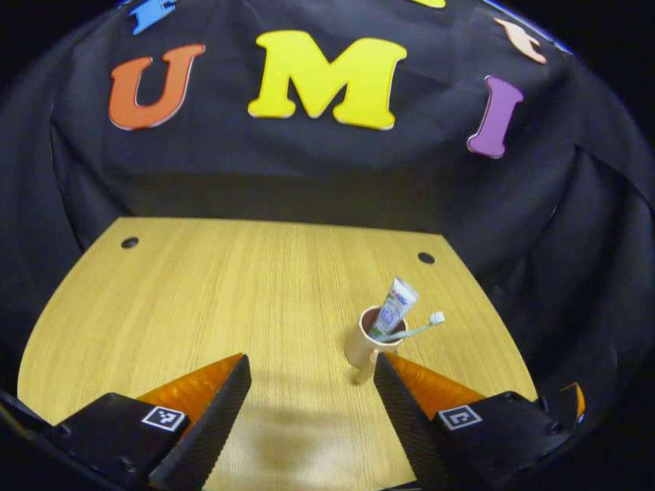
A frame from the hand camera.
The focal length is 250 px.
Operator: what is distance between the point at (301, 406) and the point at (509, 373)
I need it in centimetres.
Robot: Around 39.5 cm, point to point.
Operator: How far off is the point at (107, 256) from whoever took this picture? I need it in centimetres.
Robot: Approximately 40.7 cm.
Operator: Compare the point at (254, 83) with the point at (152, 175): which one is closer to the camera?
Robot: Going with the point at (254, 83).
Operator: Say the depth of the point at (438, 114). I need it in centimetres.
Robot: Depth: 37.0 cm.
Operator: How far would I have to move to get from the point at (438, 114) to the point at (254, 83) in a straight line? I need it in centimetres.
Robot: I'd say 34.4 cm.
Operator: The point at (509, 373) is how far from the camera? I need it in centimetres.
Robot: 31.7 cm from the camera.
Operator: What's the camera's distance to the point at (161, 99)? I need it in centimetres.
Robot: Somewhere near 32.7 cm.
